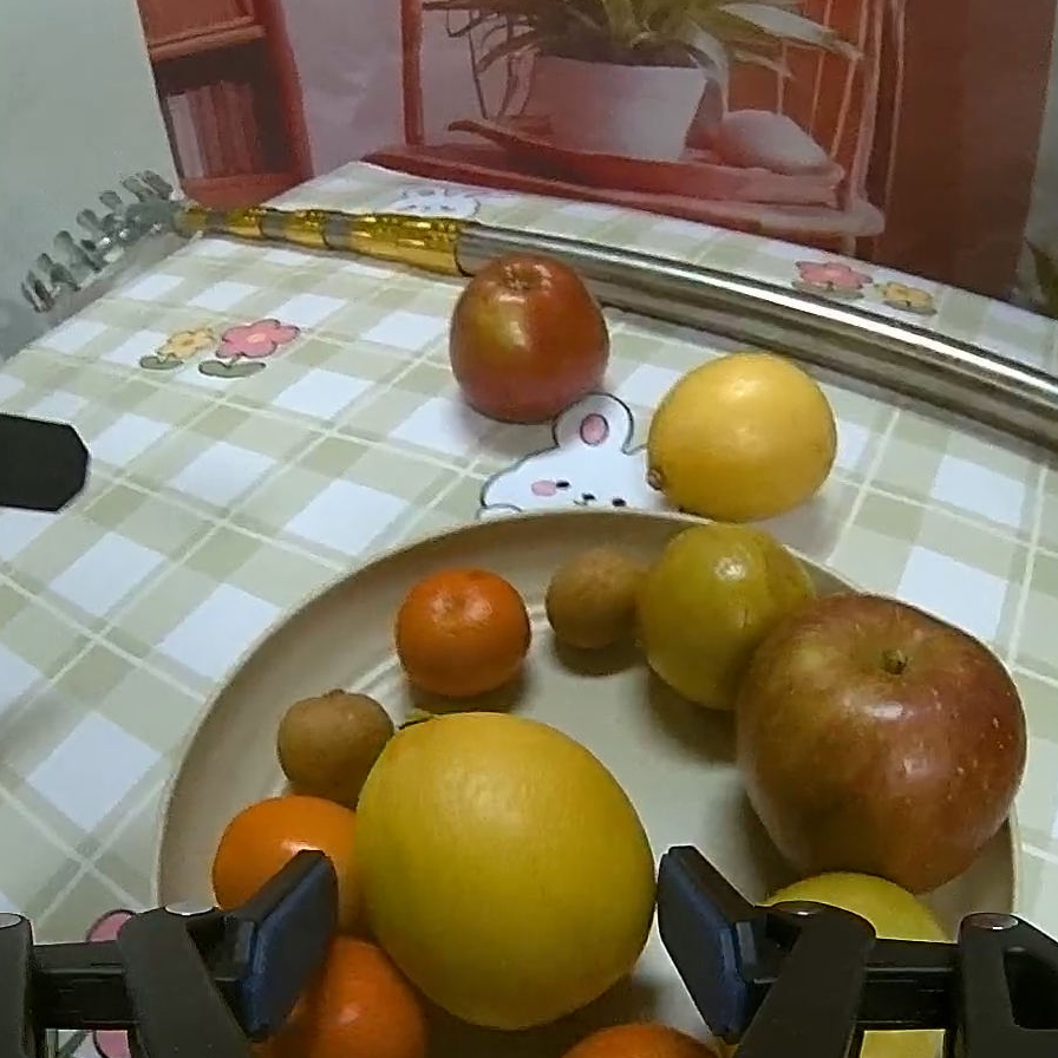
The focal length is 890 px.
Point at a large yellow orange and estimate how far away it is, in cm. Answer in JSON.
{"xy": [508, 870], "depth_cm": 12.0}
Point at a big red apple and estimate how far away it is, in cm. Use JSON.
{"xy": [881, 738], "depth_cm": 15.5}
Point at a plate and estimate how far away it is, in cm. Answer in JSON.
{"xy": [665, 749], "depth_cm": 22.5}
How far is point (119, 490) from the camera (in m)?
0.332
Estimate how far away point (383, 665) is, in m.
0.247
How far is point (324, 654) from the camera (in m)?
0.240
